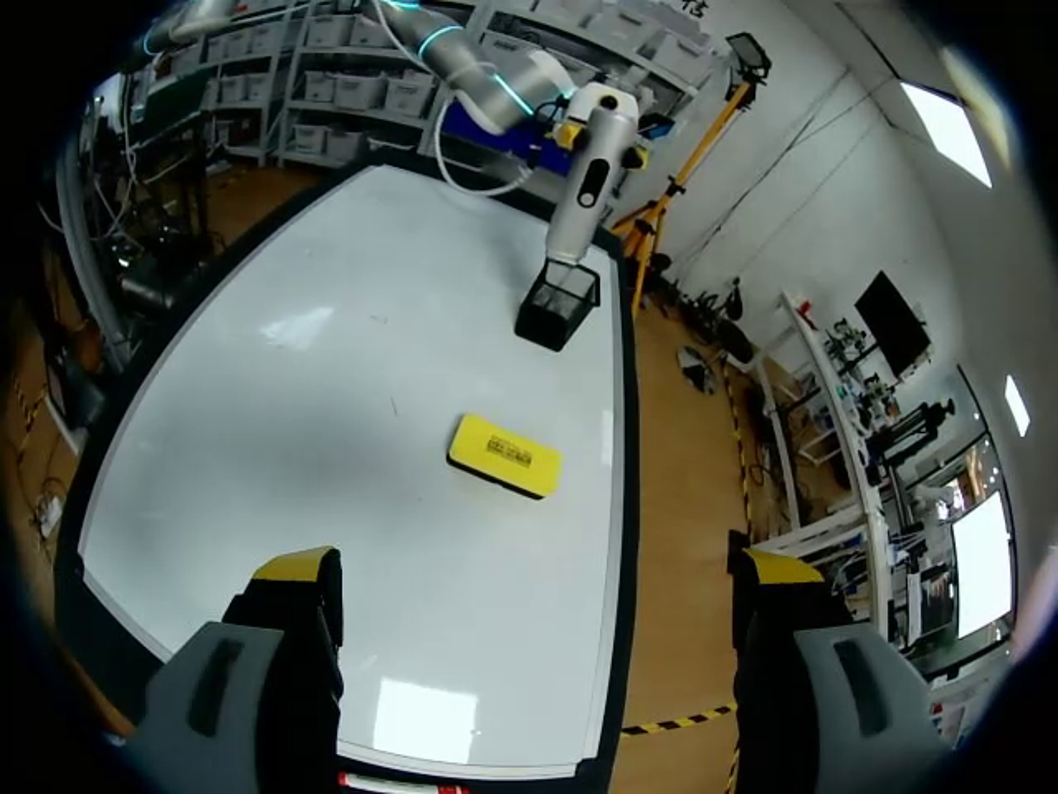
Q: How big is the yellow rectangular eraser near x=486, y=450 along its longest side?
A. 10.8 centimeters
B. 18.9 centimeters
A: A
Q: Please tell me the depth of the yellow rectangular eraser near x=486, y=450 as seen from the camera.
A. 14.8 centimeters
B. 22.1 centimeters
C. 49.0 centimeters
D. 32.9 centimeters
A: D
